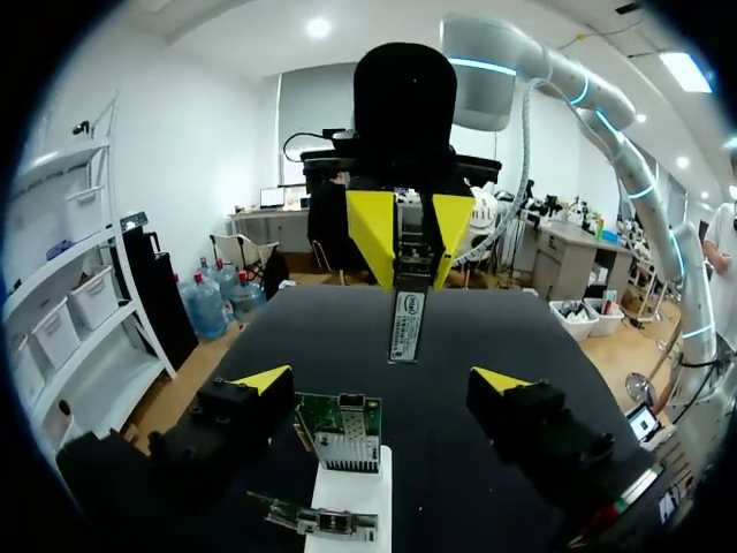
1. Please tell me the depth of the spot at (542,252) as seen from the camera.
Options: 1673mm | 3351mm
1673mm
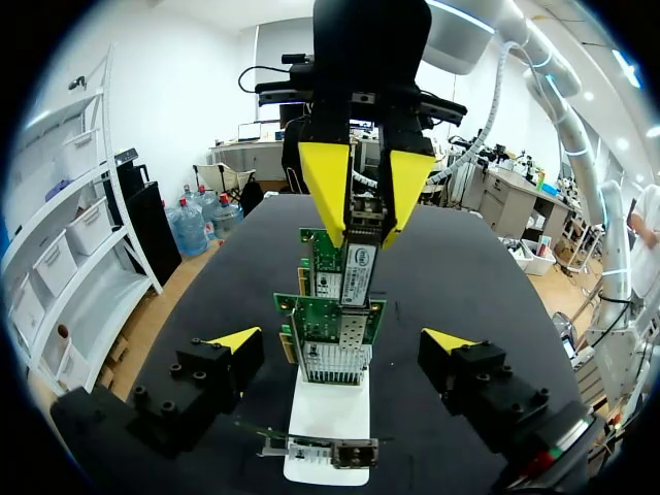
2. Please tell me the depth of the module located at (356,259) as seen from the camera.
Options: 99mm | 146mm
99mm
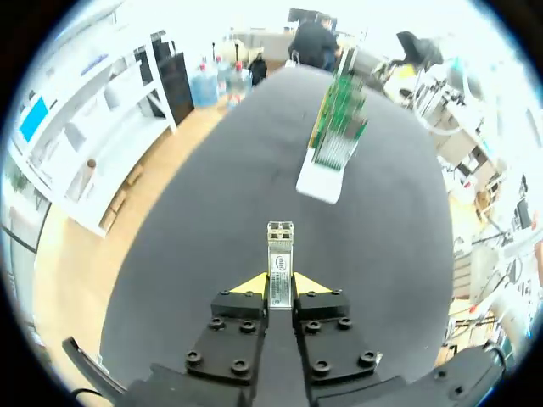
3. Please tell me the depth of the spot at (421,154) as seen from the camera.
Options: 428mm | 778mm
428mm
